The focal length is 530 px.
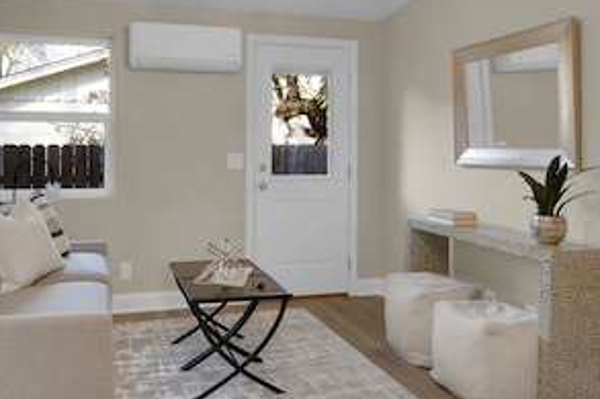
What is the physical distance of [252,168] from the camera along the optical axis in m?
4.17

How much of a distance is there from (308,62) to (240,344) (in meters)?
2.25

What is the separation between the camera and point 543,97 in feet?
9.67

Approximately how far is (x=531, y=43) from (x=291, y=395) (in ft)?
7.29

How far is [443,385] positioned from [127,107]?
2703 mm

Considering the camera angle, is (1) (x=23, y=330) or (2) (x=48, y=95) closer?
(1) (x=23, y=330)

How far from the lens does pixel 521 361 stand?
262cm

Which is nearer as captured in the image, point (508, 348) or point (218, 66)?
point (508, 348)

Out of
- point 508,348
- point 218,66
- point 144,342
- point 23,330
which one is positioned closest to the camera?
point 23,330

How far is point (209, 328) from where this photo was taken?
2876 millimetres

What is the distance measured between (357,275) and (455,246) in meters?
1.04

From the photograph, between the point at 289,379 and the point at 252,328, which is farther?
the point at 252,328

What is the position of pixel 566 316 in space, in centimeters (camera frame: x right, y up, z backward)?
(118, -51, -264)

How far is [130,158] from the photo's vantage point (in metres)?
3.83

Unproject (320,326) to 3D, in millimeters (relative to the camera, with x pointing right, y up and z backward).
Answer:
(109, -833, -3715)

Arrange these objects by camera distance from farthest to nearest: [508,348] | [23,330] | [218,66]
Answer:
[218,66], [508,348], [23,330]

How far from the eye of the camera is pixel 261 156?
4201 millimetres

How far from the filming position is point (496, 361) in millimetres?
2599

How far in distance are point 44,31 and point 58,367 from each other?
2.68m

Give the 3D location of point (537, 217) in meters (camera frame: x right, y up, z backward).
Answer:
(1.12, -0.07, -2.74)

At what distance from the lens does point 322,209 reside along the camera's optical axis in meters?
4.41

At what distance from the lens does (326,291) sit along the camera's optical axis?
4.49 meters

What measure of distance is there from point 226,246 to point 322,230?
1.63 meters
